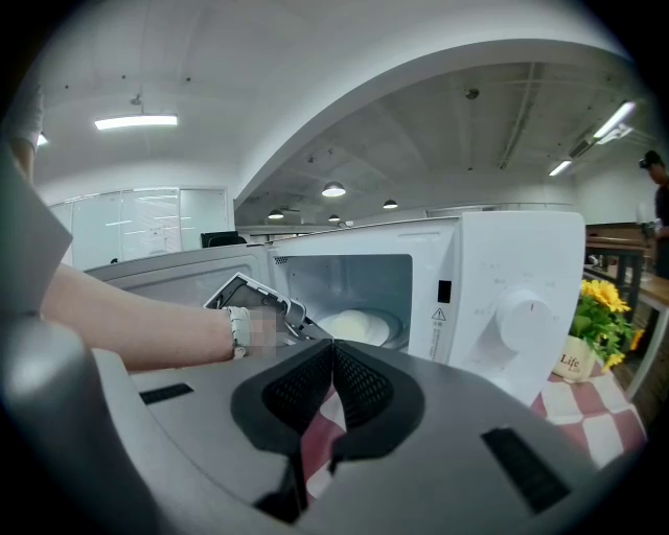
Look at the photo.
more distant: pixel (432, 250) or pixel (202, 170):
pixel (202, 170)
more distant: pixel (211, 219) or pixel (415, 351):
pixel (211, 219)
more distant: pixel (469, 172) or pixel (364, 136):
pixel (469, 172)
line length pixel (211, 219) to pixel (432, 250):
354 cm
